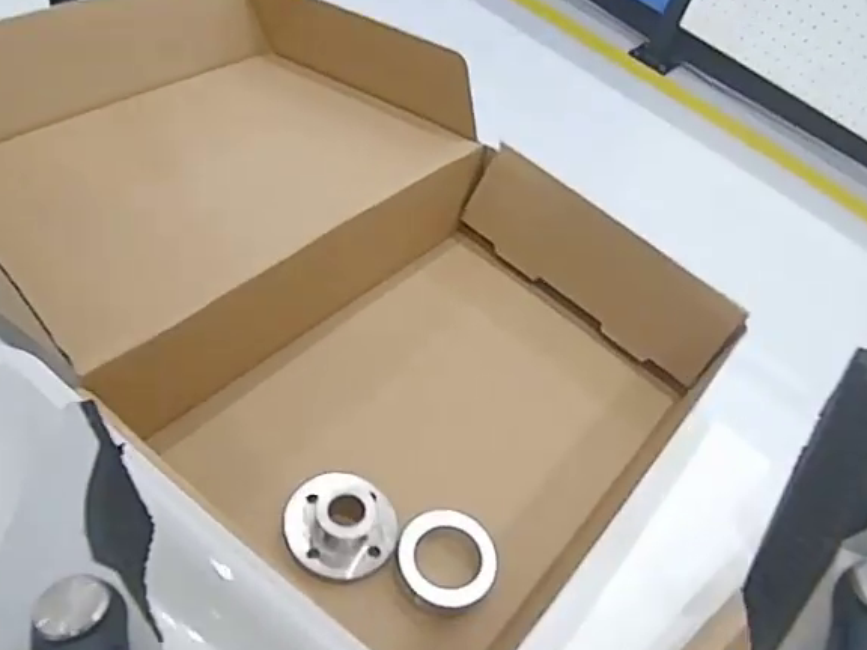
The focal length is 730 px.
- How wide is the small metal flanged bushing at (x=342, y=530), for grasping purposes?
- Close to 0.049 meters.
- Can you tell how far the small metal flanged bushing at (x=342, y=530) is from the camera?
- Approximately 0.344 meters.
